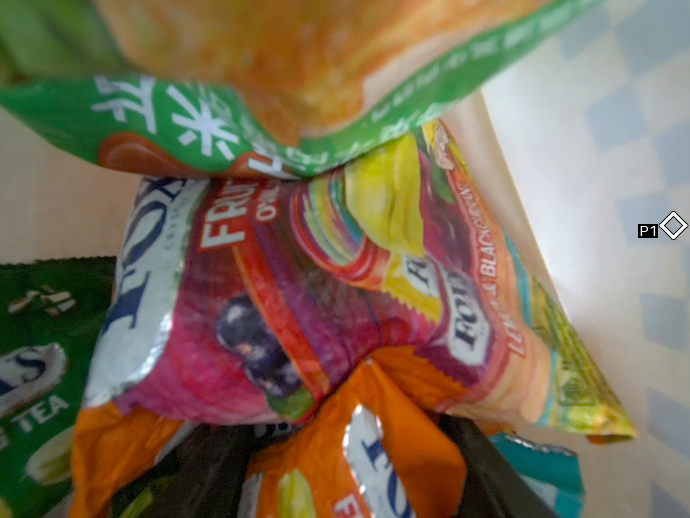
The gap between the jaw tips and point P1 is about 9.6 centimetres.
